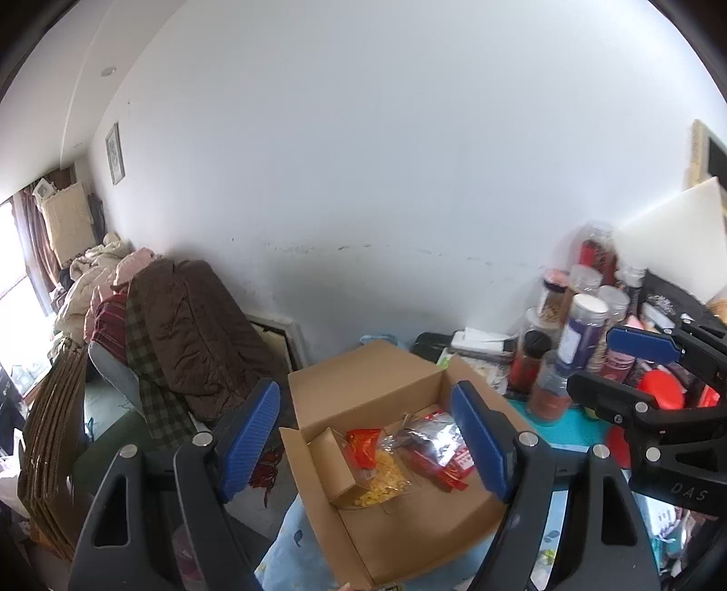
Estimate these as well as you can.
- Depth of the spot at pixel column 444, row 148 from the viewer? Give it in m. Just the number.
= 0.441
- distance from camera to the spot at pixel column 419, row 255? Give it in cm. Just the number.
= 58.3
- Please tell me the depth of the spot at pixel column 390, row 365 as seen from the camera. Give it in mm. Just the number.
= 472
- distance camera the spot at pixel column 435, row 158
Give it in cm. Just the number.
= 45.9
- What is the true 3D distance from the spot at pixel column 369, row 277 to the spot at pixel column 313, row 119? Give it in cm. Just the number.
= 40.4
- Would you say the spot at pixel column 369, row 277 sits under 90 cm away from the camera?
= yep
